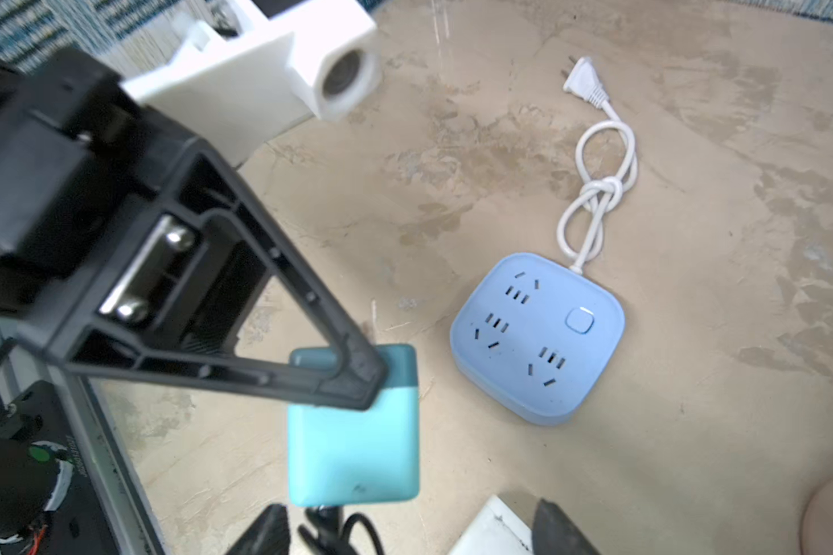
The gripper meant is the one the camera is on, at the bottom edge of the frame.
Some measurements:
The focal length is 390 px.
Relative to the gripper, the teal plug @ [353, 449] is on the left.
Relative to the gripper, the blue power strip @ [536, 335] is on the right.
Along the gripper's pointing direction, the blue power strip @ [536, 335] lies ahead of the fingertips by 16.0cm.
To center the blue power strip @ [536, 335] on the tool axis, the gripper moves 8.6cm right and 4.1cm down.
